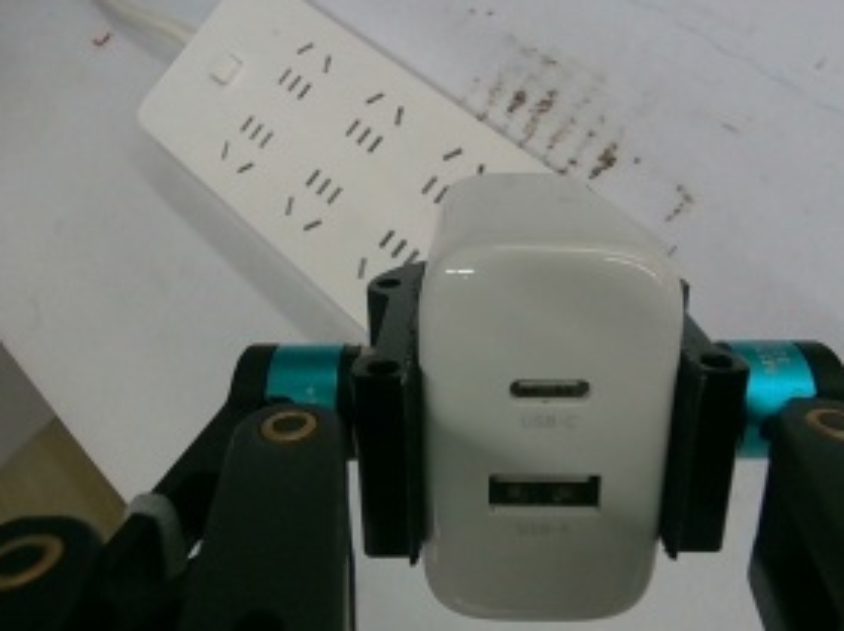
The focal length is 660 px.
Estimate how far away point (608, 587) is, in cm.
8.7
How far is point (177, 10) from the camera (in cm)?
33.7
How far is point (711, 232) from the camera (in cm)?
24.0
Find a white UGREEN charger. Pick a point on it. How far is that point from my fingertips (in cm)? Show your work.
Where the fingertips would meet: pixel (503, 316), depth: about 11.2 cm
White UGREEN charger: pixel (554, 298), depth: about 7.6 cm
Ahead = object depth - fingertip depth = 7.6 - 11.2 = -3.6 cm
Right of the fingertips: about 0.3 cm
Down from the fingertips: about -0.4 cm
Total distance = sqrt(ahead^2 + right^2 + down^2) = sqrt((-3.6)^2 + 0.3^2 + (-0.4)^2) = 3.6 cm
